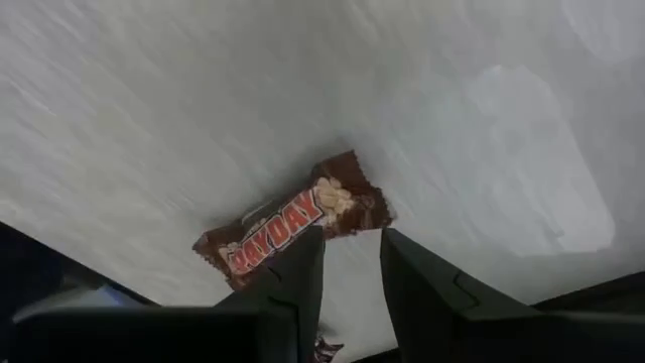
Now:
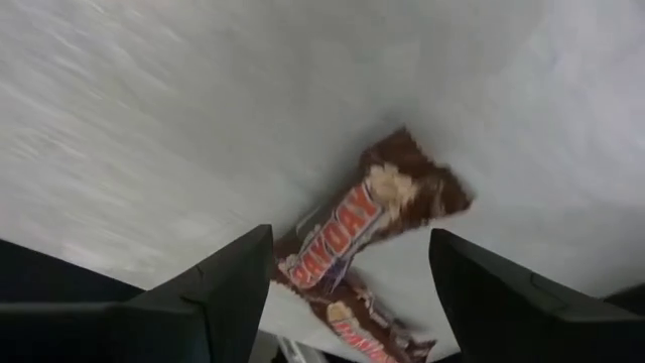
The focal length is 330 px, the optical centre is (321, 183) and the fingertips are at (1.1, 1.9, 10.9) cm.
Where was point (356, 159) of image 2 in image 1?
[307, 168]
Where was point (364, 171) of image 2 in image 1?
[313, 180]
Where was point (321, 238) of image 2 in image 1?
[265, 230]
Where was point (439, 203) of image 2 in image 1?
[368, 217]
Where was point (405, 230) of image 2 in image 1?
[337, 234]
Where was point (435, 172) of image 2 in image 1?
[369, 192]
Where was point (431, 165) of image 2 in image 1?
[368, 186]
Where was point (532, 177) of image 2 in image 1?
[440, 212]
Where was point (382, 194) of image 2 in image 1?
[325, 201]
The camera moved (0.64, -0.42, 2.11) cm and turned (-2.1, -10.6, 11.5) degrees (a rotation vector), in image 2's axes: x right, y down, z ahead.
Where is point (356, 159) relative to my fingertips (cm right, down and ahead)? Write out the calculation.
In image 1: (307, 168)
Lens distortion: small
Without the rotation = (307, 168) rotated by (2.1, 10.6, -11.5) degrees = (364, 153)
Shift in x = 364 - 356 = 8 px, too small to triangulate
Depth ≈ 13.3 cm
Right of the camera = (x - centre x) · depth / focal length = (356 - 321) · 13.3 / 330 = 1.4 cm
Down from the camera = (y - centre y) · depth / focal length = (159 - 183) · 13.3 / 330 = -1.0 cm
Offset = (right, down, depth) - fingertips = (1.4, -1.0, 13.3) - (1.1, 1.9, 10.9) = (0.3, -2.9, 2.4) cm
Between the fingers? no
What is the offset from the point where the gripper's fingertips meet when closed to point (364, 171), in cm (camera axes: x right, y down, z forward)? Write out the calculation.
In image 1: (313, 180)
Lens distortion: small
Without the rotation = (313, 180) rotated by (2.1, 10.6, -11.5) degrees = (372, 163)
Shift in x = 372 - 364 = 8 px, too small to triangulate
Depth ≈ 12.1 cm
Right of the camera = (x - centre x) · depth / focal length = (364 - 321) · 12.1 / 330 = 1.6 cm
Down from the camera = (y - centre y) · depth / focal length = (171 - 183) · 12.1 / 330 = -0.4 cm
Offset = (right, down, depth) - fingertips = (1.6, -0.4, 12.1) - (1.1, 1.9, 10.9) = (0.5, -2.3, 1.2) cm
Between the fingers? no
